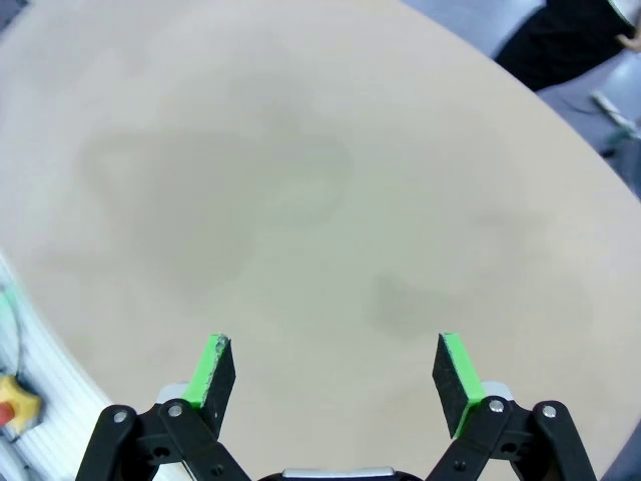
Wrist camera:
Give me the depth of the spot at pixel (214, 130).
14.2 inches
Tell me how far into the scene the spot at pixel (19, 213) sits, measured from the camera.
14.3 inches
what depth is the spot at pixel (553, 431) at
3.1 inches
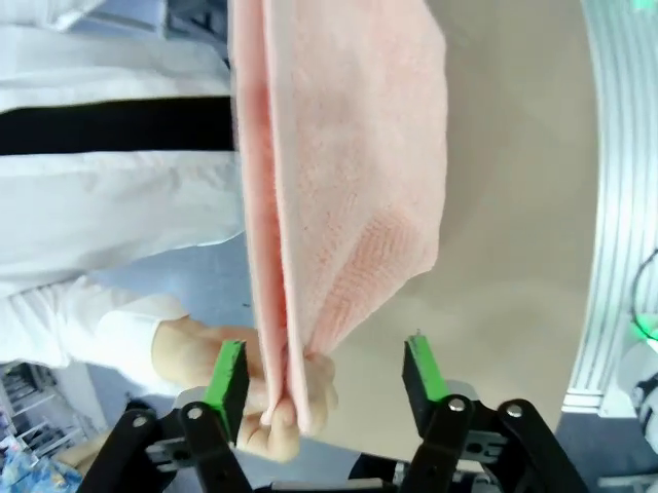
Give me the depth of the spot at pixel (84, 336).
15.6 inches
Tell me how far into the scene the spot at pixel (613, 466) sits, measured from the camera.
49.1 inches
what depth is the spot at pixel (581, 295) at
18.5 inches
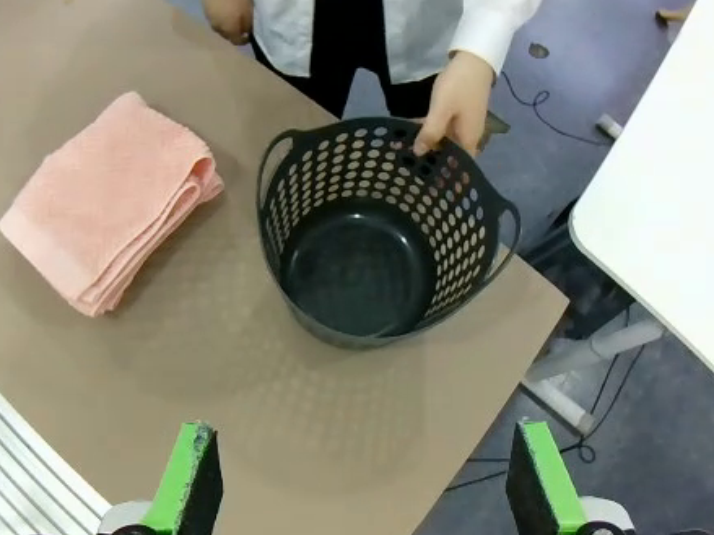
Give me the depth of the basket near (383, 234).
30.9 inches
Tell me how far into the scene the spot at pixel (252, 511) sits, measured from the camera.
25.9 inches
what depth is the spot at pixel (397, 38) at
31.9 inches
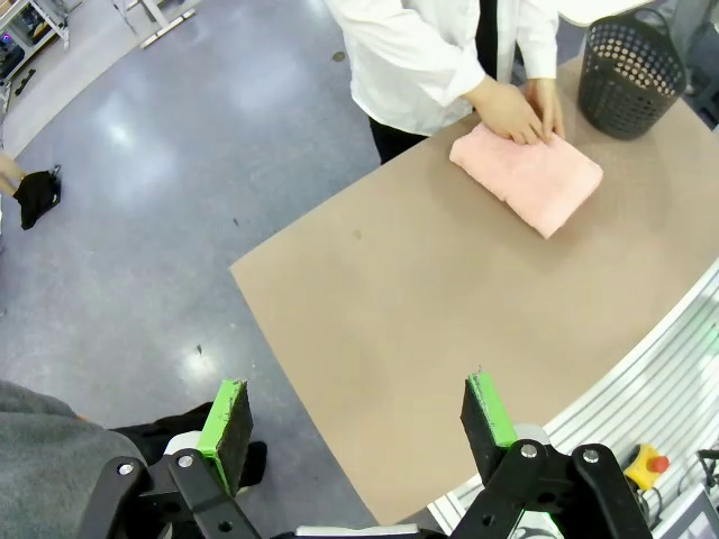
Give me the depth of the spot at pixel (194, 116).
84.0 inches
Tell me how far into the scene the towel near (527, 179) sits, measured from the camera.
27.7 inches
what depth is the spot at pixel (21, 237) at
85.2 inches
